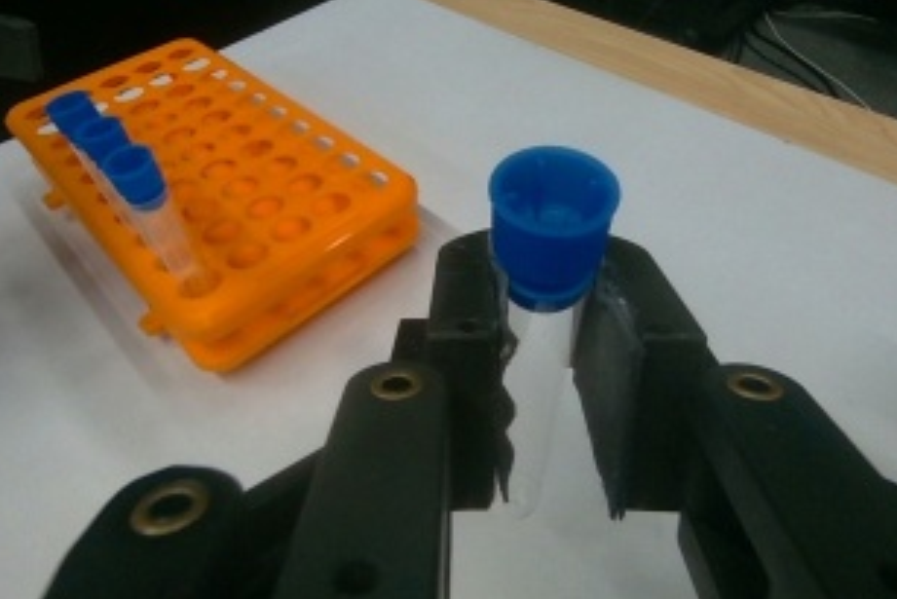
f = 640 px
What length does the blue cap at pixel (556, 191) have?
roughly 0.019m
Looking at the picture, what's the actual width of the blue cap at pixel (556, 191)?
roughly 0.013m
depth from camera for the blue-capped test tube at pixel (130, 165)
roughly 0.213m
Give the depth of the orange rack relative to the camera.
roughly 0.296m
